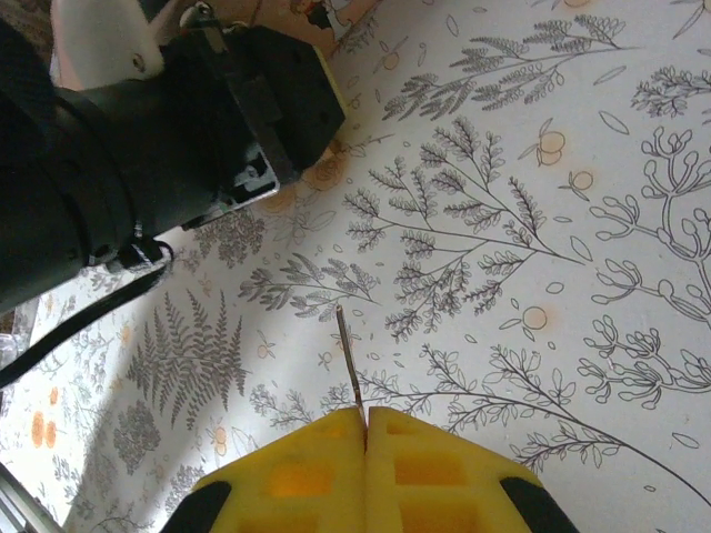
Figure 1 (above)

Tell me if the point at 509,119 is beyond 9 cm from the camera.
yes

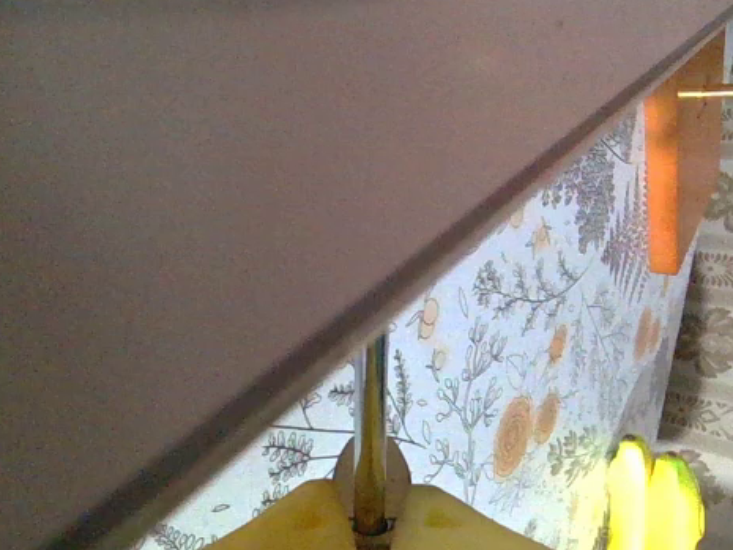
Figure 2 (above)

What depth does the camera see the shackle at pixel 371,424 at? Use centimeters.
10

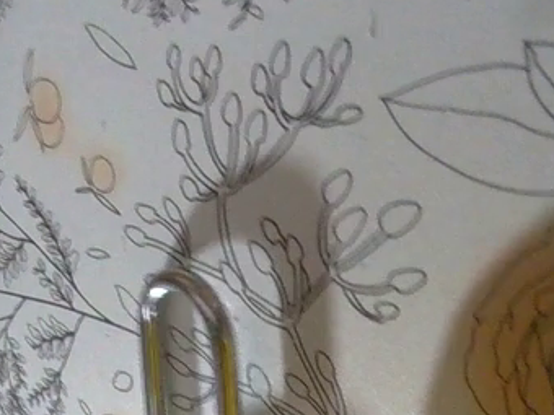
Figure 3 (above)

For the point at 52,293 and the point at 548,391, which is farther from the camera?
point at 52,293

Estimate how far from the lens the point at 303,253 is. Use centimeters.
9

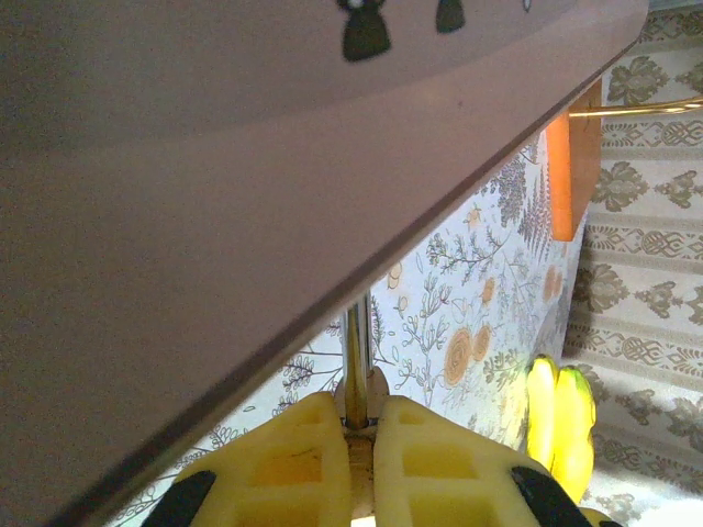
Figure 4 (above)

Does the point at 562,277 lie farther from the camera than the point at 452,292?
yes

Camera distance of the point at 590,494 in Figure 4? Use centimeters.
58

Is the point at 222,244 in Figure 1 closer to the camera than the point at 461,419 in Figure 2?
no

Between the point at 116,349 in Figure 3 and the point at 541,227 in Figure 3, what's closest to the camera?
point at 541,227 in Figure 3

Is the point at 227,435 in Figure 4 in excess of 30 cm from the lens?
no

